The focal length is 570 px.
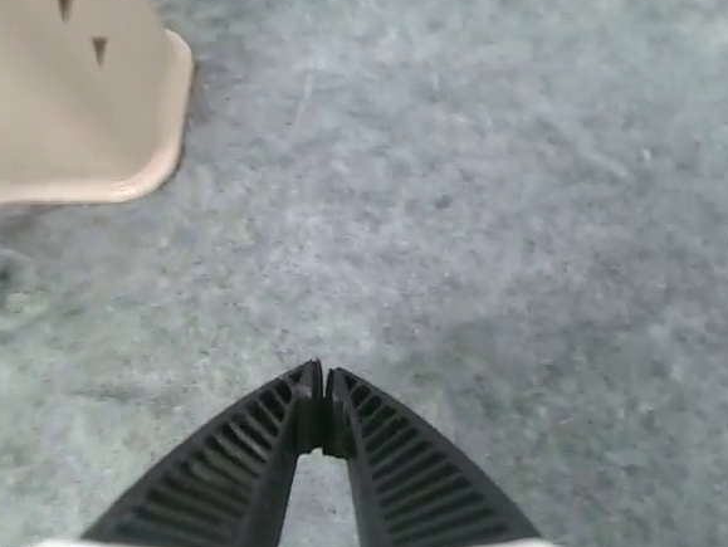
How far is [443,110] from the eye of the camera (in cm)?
19.2

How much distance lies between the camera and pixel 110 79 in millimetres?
171

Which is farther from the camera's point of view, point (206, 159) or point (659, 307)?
point (206, 159)

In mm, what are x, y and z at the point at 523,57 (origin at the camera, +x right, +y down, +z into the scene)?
(54, -74, 195)

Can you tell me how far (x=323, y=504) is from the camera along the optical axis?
0.502 ft

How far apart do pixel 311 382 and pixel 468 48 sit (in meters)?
0.136

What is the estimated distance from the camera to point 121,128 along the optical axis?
0.179 metres

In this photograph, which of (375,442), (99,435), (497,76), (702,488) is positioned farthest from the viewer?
(497,76)

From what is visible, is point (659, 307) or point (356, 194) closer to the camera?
point (659, 307)

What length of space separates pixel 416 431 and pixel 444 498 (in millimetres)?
18

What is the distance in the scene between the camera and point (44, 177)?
188 mm

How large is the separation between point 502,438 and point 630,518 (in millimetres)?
36

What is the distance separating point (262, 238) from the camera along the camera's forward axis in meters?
0.184

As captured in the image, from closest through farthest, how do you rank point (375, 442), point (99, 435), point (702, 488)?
point (375, 442) → point (702, 488) → point (99, 435)

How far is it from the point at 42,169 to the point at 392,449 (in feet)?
0.495

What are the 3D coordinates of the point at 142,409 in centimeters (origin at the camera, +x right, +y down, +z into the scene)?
(-6.6, 4.0, 16.8)

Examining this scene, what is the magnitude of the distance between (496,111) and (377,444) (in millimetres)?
128

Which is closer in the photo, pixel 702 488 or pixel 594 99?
pixel 702 488

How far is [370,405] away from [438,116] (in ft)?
0.369

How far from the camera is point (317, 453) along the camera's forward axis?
158mm

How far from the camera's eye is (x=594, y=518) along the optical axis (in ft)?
0.467

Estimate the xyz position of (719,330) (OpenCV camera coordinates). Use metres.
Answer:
(0.097, 0.015, 0.155)

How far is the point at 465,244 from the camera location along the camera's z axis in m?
0.173
